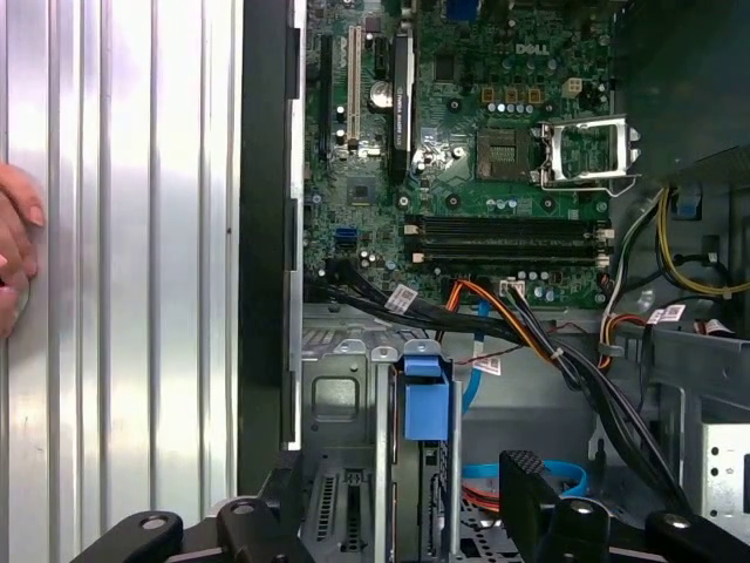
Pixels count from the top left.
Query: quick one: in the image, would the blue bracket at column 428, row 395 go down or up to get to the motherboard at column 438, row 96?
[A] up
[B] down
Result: [A]
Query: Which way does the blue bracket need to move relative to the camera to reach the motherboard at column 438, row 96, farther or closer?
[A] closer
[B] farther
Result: [B]
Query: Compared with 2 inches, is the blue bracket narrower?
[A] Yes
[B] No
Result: [A]
